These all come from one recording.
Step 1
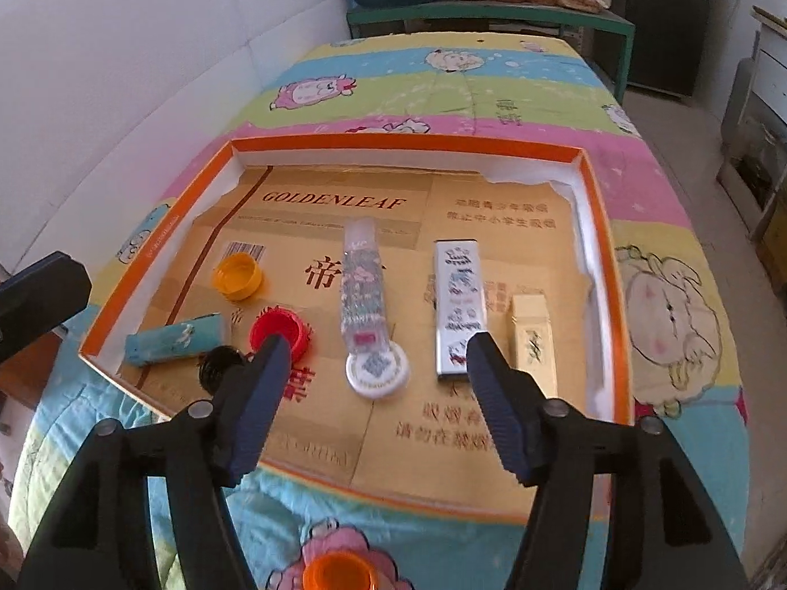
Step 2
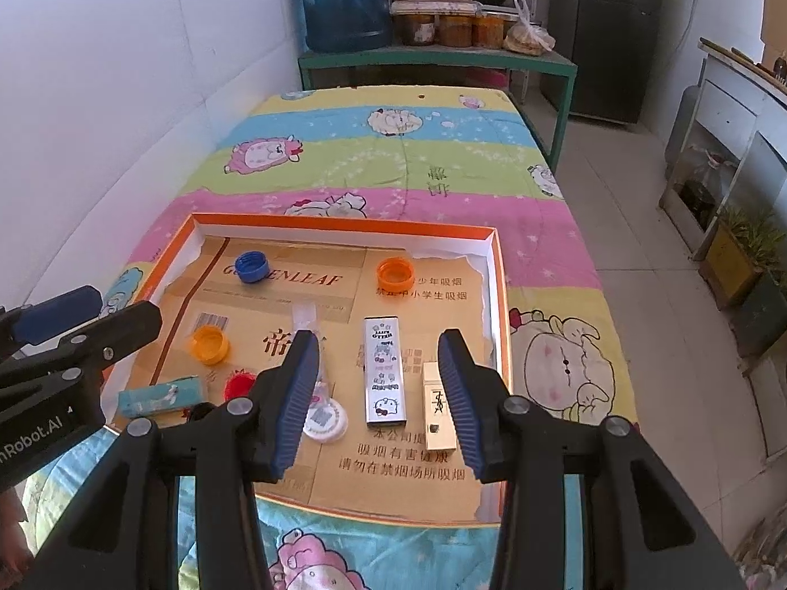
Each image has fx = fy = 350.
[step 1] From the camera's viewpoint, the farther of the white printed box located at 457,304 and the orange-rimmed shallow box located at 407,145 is the orange-rimmed shallow box.
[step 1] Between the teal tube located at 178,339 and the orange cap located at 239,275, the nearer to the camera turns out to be the teal tube.
